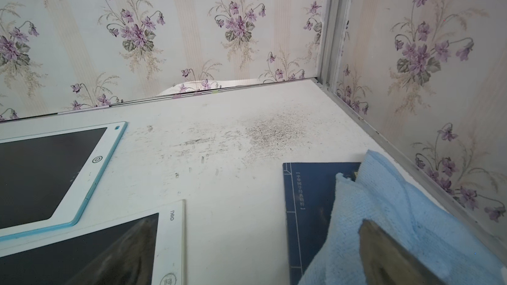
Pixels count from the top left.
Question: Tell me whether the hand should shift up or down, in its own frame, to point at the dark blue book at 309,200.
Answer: down

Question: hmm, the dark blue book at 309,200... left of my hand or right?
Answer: right

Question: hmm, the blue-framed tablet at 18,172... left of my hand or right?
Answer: left

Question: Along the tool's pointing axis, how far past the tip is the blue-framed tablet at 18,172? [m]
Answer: 0.162m

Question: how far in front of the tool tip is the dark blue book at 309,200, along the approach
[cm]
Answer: 10.5cm

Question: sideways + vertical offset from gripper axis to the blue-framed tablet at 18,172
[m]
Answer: left 0.332m and down 0.114m

